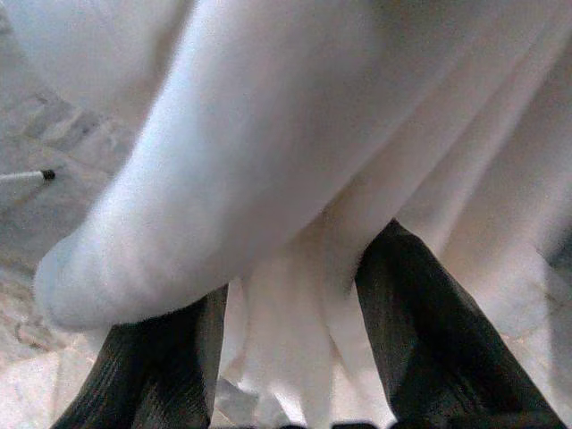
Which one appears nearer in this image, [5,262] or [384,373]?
[384,373]

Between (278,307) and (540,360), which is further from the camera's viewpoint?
(540,360)

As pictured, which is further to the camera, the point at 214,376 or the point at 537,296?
the point at 537,296

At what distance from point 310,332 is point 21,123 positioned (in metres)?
1.269

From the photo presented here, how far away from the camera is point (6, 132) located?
3.378 ft

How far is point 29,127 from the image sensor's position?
1.043m

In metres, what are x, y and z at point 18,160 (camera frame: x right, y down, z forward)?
(-0.730, -0.136, 0.967)

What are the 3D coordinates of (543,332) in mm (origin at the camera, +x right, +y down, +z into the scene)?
(498, 236, 696)

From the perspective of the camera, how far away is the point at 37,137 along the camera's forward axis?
1.019 metres

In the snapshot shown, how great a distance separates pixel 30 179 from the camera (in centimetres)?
90.2

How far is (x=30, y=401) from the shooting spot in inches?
25.73

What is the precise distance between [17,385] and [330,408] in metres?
0.800

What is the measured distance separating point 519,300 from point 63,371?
906 millimetres

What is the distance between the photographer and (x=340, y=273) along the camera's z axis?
0.083 m

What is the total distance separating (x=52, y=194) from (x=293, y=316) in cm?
100.7

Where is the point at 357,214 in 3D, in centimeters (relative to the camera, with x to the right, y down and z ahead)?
(1.4, 0.1, 7.4)

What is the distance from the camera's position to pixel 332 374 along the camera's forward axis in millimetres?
112

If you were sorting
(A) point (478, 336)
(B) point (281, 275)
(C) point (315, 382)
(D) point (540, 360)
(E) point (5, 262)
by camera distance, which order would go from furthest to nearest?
1. (E) point (5, 262)
2. (D) point (540, 360)
3. (C) point (315, 382)
4. (B) point (281, 275)
5. (A) point (478, 336)

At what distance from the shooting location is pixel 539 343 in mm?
685

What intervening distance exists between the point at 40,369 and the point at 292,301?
2.645 ft

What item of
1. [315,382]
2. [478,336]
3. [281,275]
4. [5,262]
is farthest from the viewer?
[5,262]

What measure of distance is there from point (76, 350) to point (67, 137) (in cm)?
61.8

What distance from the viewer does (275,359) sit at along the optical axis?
0.112m
